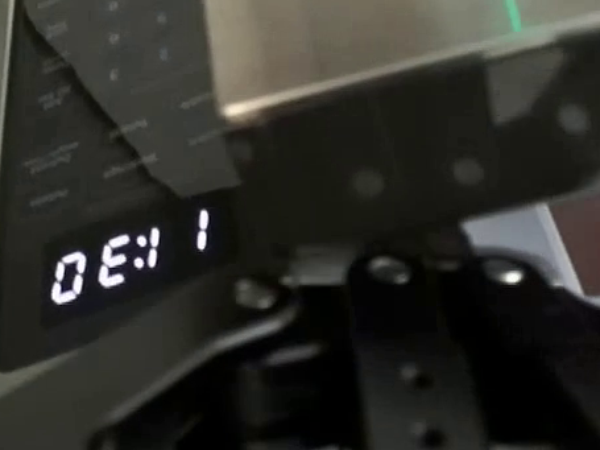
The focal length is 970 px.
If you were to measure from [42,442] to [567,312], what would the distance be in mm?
66

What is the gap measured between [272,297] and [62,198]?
137mm

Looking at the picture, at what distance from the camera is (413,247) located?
14.0cm

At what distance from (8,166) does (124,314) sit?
6.9 centimetres

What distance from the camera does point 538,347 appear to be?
4.29 inches

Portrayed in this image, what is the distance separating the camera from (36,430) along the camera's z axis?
3.78 inches

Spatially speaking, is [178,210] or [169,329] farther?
[178,210]

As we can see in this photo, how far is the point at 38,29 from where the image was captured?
29.2 cm

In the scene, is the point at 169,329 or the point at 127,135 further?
the point at 127,135

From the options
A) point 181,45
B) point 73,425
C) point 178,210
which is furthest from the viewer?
point 181,45

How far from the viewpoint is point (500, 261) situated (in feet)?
0.439

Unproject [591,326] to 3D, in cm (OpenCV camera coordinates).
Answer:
(3.5, 1.2, 12.2)

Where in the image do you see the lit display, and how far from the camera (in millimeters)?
[132, 264], 227 millimeters

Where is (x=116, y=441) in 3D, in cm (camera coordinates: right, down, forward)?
(-1.8, 2.1, 9.8)

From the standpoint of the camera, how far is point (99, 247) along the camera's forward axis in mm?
233

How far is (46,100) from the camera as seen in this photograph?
0.887ft

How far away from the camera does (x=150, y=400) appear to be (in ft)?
0.333
